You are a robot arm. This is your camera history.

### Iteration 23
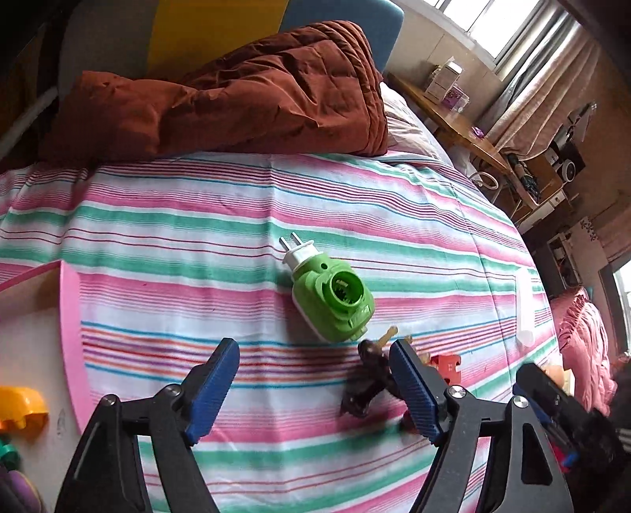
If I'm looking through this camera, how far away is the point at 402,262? 24.9 centimetres or so.

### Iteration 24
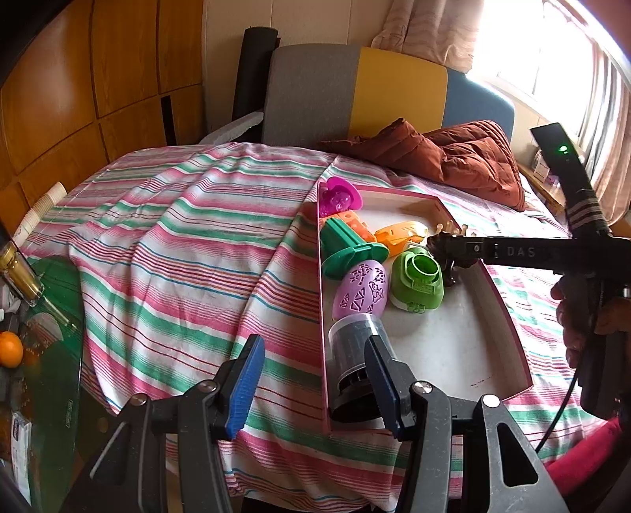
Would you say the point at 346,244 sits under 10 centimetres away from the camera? no
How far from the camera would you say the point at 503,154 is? Approximately 45.6 centimetres.
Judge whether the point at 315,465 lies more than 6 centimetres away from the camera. yes
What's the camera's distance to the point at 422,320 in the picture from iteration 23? Estimated at 22.4 centimetres.
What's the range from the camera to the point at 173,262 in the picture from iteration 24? Roughly 24.9 centimetres from the viewpoint.
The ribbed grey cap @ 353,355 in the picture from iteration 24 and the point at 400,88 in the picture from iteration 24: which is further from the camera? the point at 400,88 in the picture from iteration 24
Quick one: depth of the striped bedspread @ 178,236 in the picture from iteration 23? About 17.5 centimetres.
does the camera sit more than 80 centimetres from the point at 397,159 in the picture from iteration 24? no
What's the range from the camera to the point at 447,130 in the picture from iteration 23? It's about 60.0 centimetres away.
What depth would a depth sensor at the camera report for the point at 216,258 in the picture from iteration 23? About 17.9 centimetres from the camera.
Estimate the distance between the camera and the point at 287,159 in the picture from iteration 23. Approximately 25.5 centimetres.
